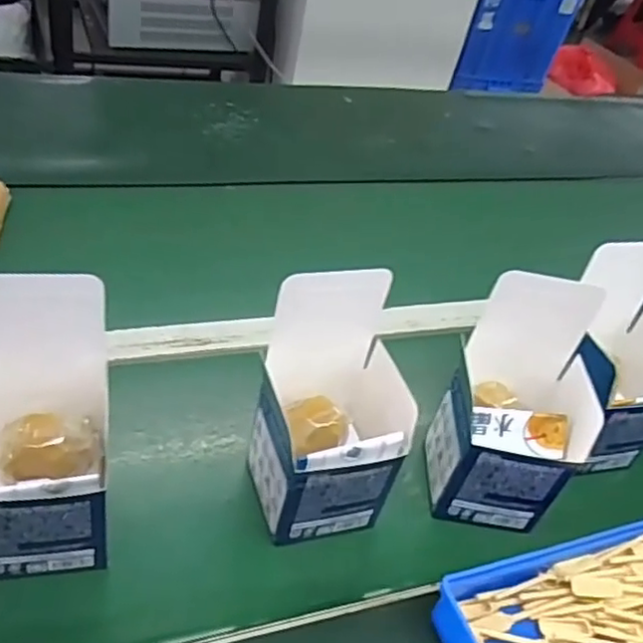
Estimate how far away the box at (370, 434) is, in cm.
46.4
